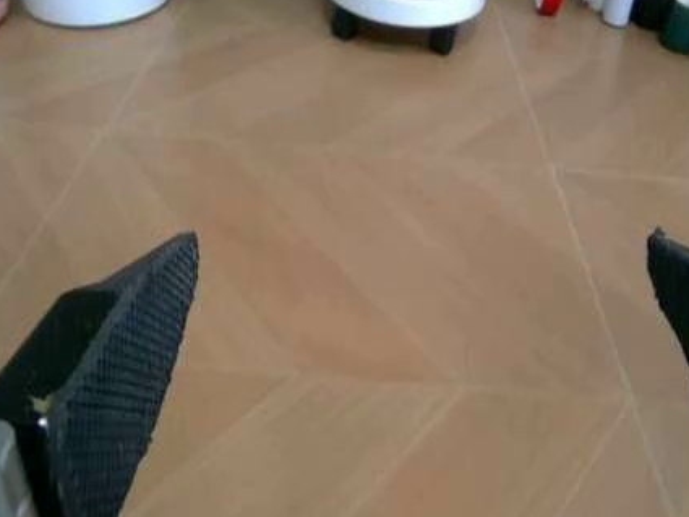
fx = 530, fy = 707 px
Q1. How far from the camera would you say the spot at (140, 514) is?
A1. 52.6 centimetres

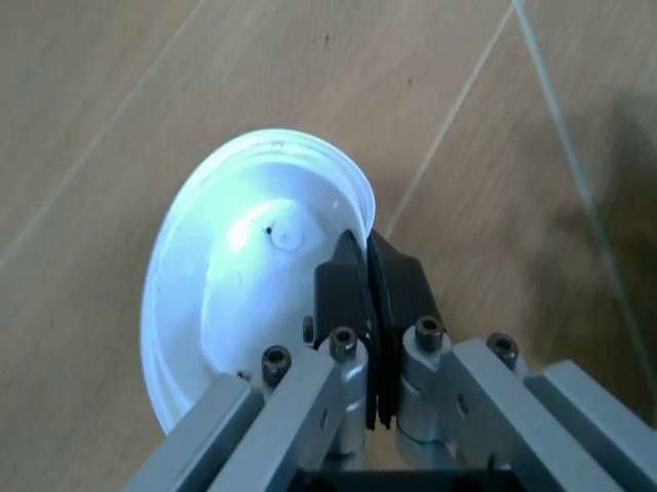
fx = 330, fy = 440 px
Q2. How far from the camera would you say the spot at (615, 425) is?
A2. 6.2 centimetres

